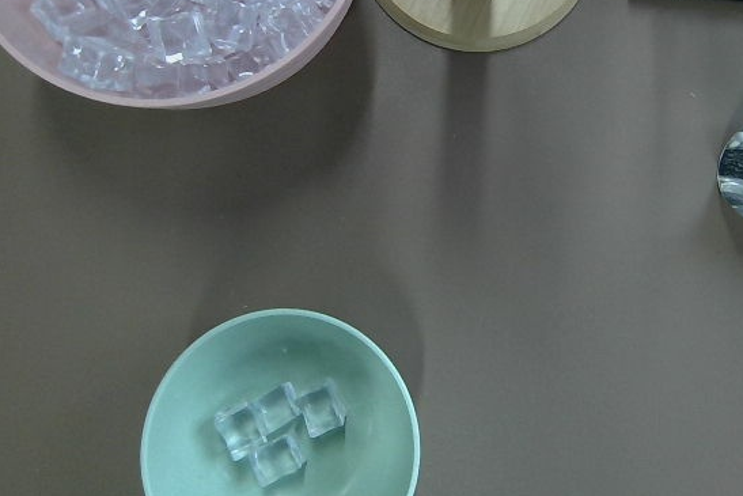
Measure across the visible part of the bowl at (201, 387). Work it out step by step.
Real size ≈ 13.0 cm
Opposite edges: (150, 404), (413, 404)
Size in the image = 413 - 150 = 263 px
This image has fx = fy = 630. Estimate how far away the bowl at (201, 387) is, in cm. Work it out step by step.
Depth = focal length * real size / size in the image = 630 * 13.0 / 263 = 31.1 cm
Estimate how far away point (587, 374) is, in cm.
37.1
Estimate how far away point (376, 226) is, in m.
0.380
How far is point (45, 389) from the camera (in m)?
0.363
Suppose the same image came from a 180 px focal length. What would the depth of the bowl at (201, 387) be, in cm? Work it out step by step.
Depth = focal length * real size / size in the image = 180 * 13.0 / 263 = 8.9 cm
